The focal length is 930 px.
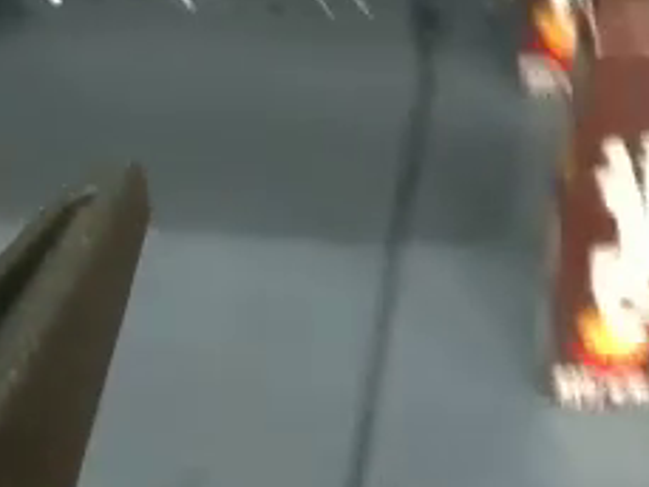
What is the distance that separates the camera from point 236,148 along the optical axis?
0.425m

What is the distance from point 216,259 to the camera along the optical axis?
0.382m

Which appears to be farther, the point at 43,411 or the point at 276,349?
the point at 276,349

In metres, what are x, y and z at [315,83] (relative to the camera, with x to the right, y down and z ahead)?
(-0.003, -0.078, 0.451)

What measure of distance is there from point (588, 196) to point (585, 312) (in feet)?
0.161

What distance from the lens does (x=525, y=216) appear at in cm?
38.1

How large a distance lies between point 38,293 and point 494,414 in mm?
243

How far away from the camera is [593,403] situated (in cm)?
31.3

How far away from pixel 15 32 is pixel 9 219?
5.18 inches

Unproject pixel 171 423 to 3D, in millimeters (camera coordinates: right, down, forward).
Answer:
(-52, 62, 331)

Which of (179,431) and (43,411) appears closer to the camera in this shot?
(43,411)

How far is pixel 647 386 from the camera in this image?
11.88 inches

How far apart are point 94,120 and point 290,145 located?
94mm

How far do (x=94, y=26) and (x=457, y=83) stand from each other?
19.1 centimetres

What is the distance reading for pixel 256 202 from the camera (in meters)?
0.402

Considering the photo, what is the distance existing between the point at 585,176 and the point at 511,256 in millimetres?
125

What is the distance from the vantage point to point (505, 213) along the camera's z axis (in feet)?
1.254

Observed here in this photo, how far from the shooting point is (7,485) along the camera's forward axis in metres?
0.086

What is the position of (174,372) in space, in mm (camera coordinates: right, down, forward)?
(-53, 47, 347)

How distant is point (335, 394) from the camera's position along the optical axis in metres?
0.332
